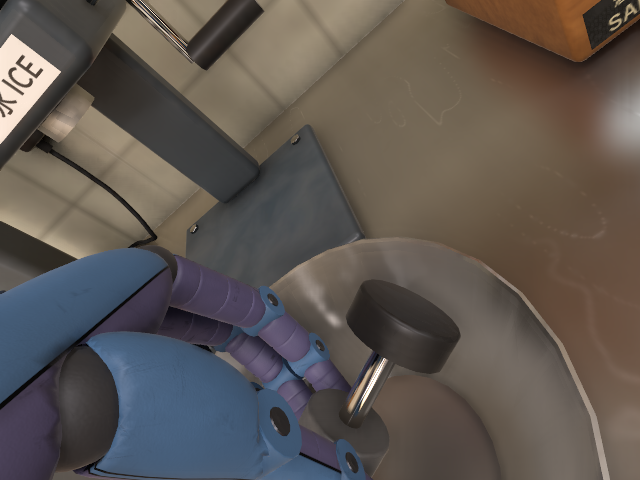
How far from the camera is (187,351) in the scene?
0.303ft

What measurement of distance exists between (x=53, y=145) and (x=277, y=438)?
0.53 metres

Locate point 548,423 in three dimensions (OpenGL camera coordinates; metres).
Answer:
(0.073, -0.059, -0.132)

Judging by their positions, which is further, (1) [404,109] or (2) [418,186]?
(1) [404,109]

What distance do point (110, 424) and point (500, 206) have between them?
0.787 feet

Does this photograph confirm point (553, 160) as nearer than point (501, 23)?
Yes

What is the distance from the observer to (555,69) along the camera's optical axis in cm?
28.5

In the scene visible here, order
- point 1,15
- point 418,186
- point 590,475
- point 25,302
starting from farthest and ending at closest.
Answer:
point 418,186 > point 1,15 > point 590,475 > point 25,302

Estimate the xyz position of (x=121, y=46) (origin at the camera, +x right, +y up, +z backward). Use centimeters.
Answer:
(-16.9, 16.5, -35.1)

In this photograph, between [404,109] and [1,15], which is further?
[404,109]

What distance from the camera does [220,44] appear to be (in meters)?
0.29

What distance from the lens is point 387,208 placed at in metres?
0.32

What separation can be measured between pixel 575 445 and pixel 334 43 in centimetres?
49.0

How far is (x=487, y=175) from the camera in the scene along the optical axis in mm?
274

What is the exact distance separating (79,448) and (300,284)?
15.8 centimetres

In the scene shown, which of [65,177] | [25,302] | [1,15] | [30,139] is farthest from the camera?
[65,177]

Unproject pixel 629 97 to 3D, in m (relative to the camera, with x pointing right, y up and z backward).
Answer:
(0.179, 0.082, -0.238)

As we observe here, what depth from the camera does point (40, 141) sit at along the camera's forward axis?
48.3 cm

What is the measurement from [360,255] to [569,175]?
0.440ft

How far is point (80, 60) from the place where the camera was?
230 millimetres

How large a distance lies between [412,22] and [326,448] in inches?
17.63

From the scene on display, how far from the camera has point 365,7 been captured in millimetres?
484

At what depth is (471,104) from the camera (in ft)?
1.05
